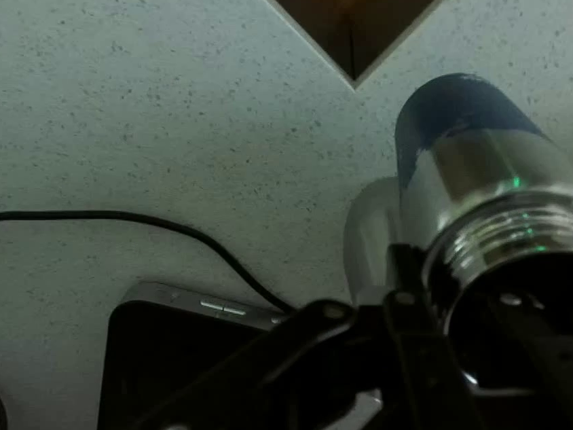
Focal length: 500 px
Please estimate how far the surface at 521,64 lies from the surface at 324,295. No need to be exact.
24 cm
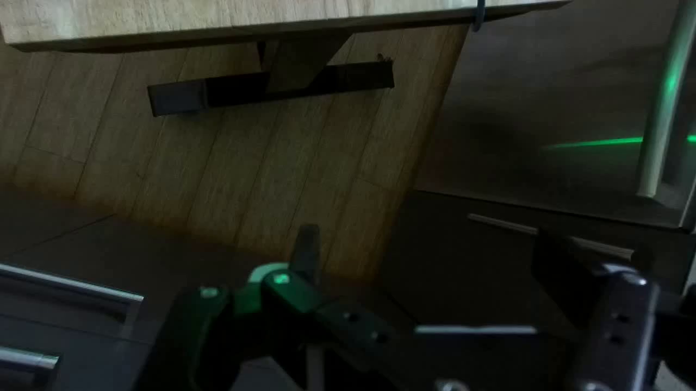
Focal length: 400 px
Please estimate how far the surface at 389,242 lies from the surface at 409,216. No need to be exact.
11 cm
